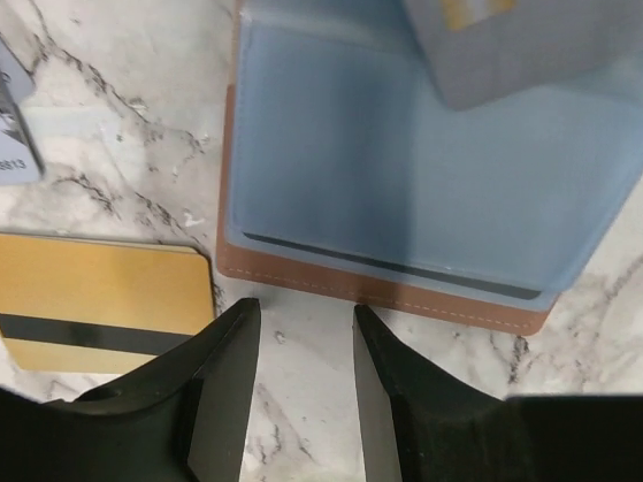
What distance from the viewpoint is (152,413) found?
0.059 metres

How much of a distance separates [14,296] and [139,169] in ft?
0.250

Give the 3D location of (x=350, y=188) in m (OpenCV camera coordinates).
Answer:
(0.007, -0.013, 0.112)

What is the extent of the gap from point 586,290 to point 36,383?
216 millimetres

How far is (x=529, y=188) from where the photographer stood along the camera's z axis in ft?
0.350

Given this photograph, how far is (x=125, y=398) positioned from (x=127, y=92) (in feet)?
0.278

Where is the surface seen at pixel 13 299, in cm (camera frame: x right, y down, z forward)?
(-11.2, 2.1, 16.1)

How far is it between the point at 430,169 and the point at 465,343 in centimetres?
7.3

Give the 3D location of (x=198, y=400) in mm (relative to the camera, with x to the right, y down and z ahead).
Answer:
(-22, 28, 78)

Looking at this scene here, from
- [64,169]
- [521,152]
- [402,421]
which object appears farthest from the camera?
[64,169]

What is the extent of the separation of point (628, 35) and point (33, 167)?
15.1 cm

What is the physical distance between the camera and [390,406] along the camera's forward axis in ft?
0.222

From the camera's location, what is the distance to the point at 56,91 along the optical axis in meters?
0.123

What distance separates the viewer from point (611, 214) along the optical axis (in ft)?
0.357

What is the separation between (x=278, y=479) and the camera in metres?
0.207

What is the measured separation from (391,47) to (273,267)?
6.9 cm

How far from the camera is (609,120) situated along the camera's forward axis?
9.7cm

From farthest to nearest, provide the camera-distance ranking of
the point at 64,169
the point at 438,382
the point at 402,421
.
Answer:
1. the point at 64,169
2. the point at 438,382
3. the point at 402,421

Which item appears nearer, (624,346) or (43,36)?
(43,36)

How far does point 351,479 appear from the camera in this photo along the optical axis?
0.200 meters

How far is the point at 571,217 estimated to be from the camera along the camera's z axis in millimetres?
109

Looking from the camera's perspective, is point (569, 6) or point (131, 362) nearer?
point (569, 6)

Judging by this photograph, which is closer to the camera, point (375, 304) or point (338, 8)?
point (338, 8)
